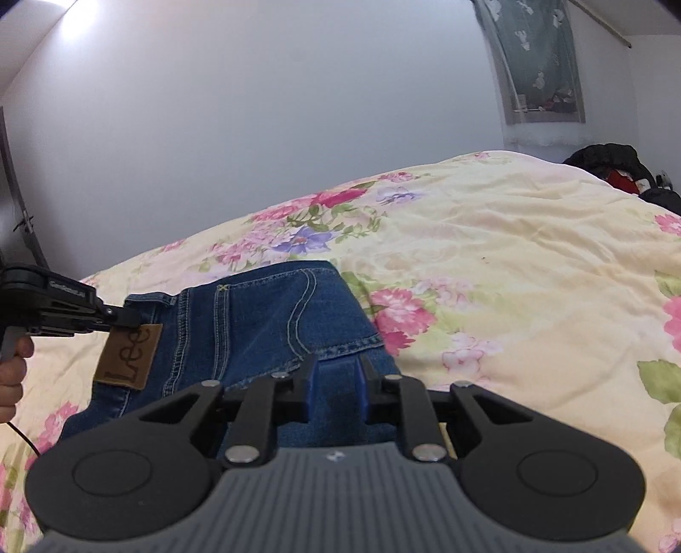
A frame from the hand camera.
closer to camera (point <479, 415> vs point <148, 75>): Point <479, 415>.
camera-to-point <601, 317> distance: 20 cm.
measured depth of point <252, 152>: 163 cm.
